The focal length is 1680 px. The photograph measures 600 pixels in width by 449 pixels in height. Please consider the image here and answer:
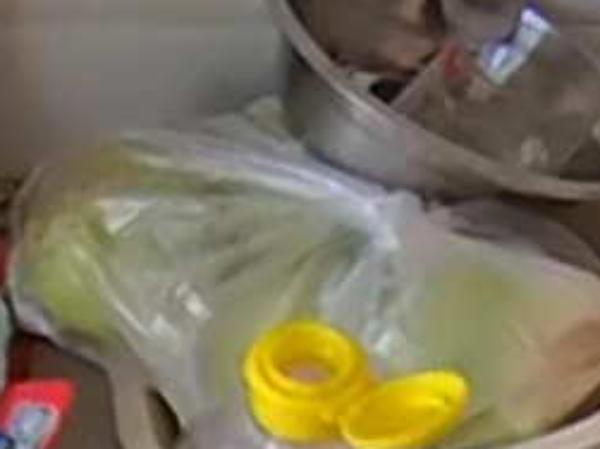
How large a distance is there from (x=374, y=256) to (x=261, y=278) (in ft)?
0.17

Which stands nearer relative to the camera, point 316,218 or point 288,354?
point 288,354

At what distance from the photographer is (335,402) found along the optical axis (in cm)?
50.0

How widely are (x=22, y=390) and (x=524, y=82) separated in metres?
0.27

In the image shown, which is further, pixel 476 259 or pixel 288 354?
pixel 476 259

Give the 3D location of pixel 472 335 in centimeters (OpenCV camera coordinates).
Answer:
(6.2, 4.0, 61.4)

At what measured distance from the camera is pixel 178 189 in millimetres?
651

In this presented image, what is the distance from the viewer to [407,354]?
0.60 metres

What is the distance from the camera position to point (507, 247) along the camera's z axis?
0.64m

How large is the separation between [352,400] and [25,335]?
0.724ft

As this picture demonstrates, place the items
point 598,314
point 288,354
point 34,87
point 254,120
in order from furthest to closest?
point 34,87 → point 254,120 → point 598,314 → point 288,354

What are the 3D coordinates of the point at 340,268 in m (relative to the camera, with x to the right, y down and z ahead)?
(0.016, 0.017, 0.655)

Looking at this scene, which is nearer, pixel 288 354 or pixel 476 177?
pixel 288 354

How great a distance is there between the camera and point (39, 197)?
2.197 ft

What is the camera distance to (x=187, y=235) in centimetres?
64.7

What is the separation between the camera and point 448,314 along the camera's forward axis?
2.015 feet

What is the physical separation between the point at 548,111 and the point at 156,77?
0.19 meters

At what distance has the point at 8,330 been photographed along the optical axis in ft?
2.25

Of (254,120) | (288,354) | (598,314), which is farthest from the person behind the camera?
(254,120)

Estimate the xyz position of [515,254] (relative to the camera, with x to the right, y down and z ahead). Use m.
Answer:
(0.080, 0.011, 0.627)

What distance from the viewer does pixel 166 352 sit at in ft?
2.08

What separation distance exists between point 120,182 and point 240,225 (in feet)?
0.16

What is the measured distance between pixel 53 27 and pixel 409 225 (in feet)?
0.83
